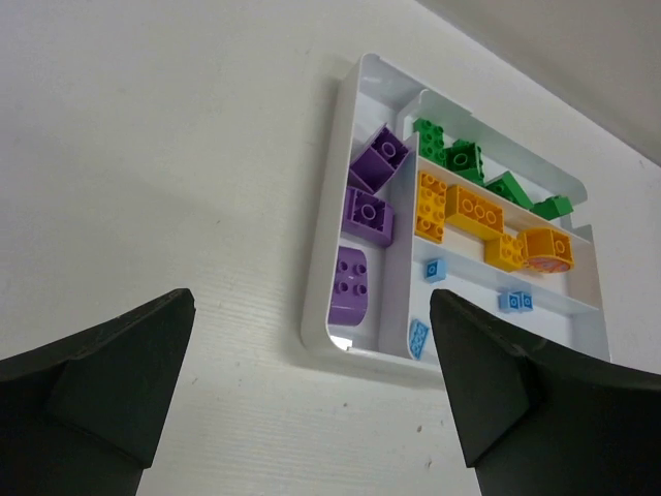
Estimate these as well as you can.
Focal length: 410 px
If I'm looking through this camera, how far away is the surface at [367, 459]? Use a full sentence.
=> The photo places the surface at [367, 459] at a depth of 28.9 centimeters.
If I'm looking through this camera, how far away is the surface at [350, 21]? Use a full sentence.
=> The photo places the surface at [350, 21] at a depth of 42.3 centimeters.
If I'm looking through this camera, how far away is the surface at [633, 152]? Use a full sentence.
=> The photo places the surface at [633, 152] at a depth of 67.6 centimeters.
